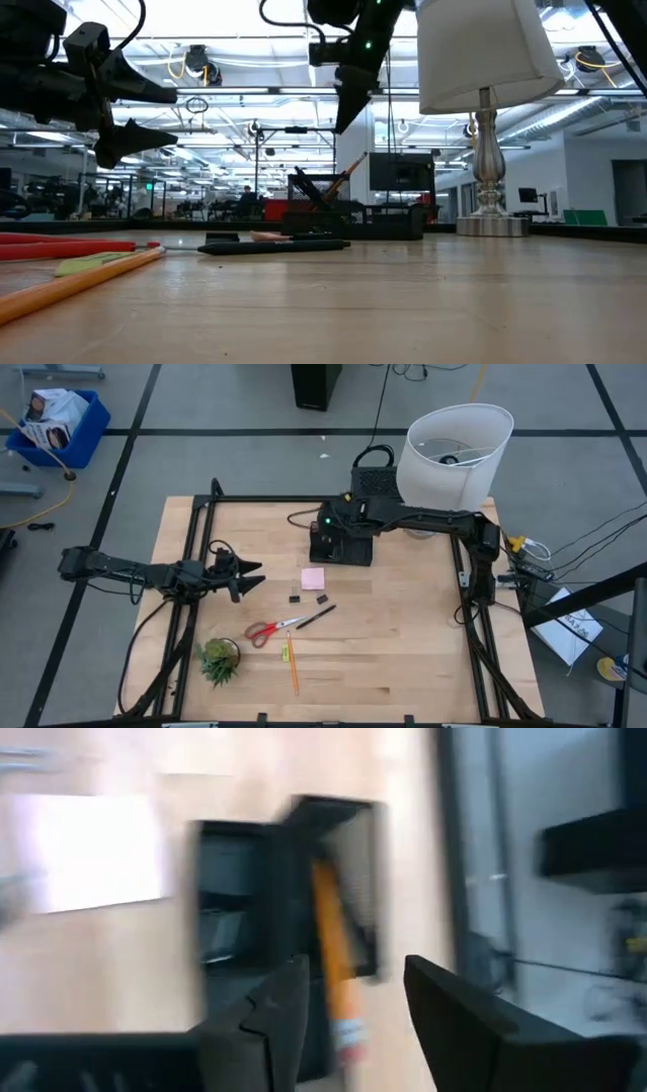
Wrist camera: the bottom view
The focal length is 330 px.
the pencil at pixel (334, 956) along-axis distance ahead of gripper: 0.07 m.
